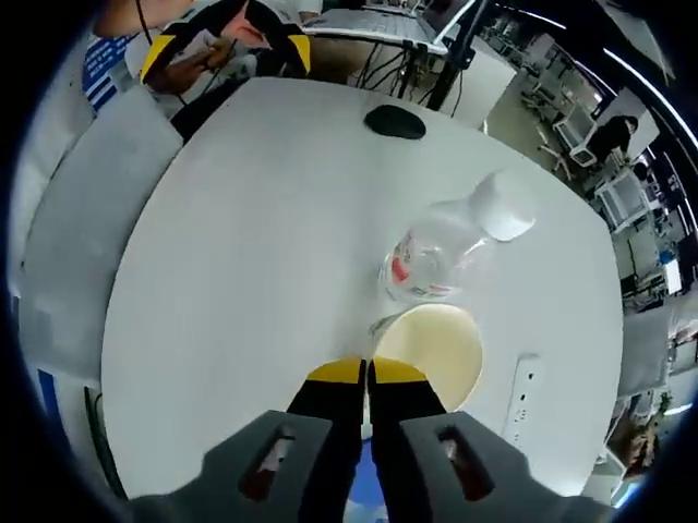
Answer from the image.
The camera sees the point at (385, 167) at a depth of 30.6 cm.
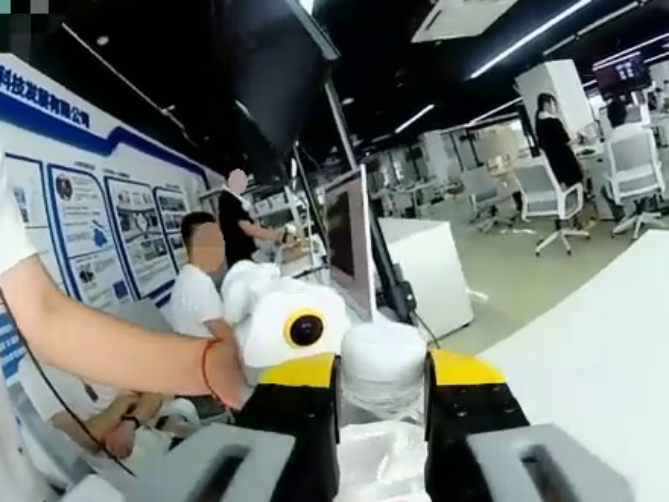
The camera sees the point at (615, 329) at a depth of 37.9 cm.
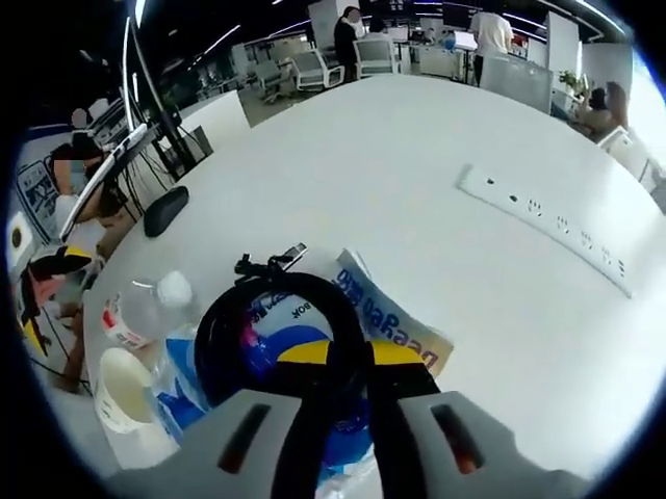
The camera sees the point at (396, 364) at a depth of 8.0 cm.
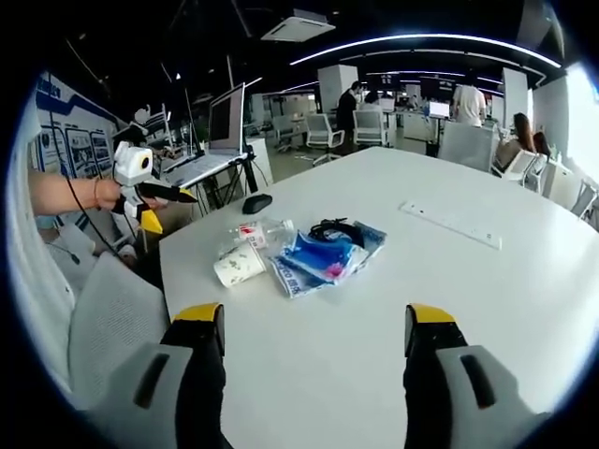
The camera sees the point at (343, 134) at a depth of 296.8 cm.
